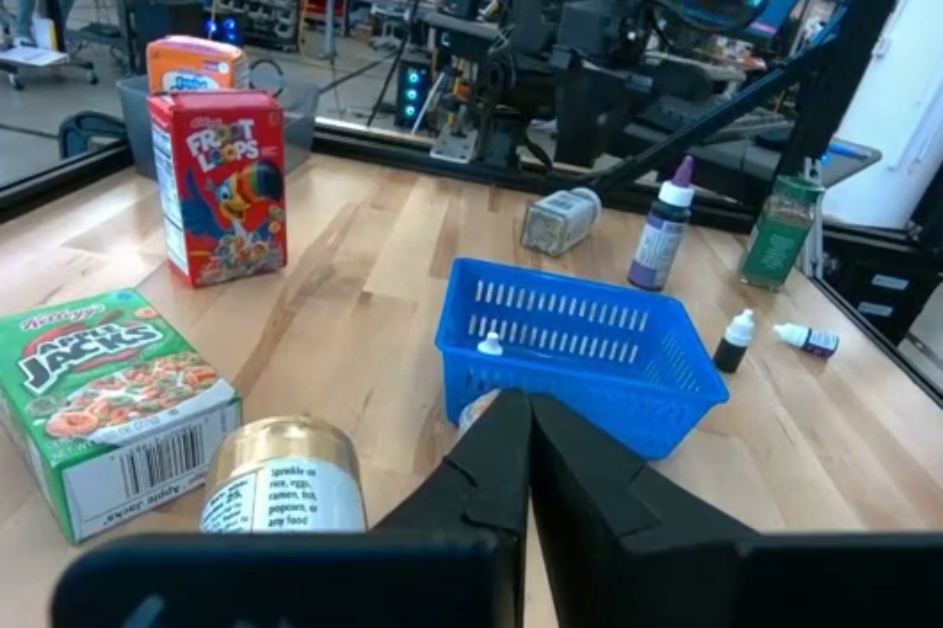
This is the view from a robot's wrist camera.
Based on this wrist cam shot, is the green cereal box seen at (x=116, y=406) left of where the TCP is now? Reply YES or NO. -> YES
Is the gripper going to be short of the green cereal box even after moving 17 cm in the direction it points? Reply YES or NO. -> NO
